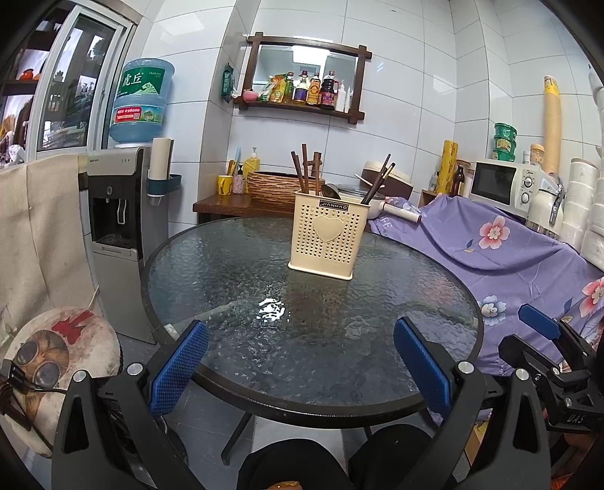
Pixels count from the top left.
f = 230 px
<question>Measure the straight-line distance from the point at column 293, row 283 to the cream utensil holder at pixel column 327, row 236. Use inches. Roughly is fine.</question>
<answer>4 inches</answer>
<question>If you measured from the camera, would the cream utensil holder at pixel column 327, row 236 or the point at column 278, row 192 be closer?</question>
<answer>the cream utensil holder at pixel column 327, row 236</answer>
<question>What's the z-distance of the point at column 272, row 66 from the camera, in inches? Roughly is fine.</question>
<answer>43 inches</answer>
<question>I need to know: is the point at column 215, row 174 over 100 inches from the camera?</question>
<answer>no</answer>
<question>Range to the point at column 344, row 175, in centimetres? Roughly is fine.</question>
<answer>135 centimetres</answer>
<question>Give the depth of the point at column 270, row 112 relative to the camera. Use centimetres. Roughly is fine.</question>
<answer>120 centimetres</answer>
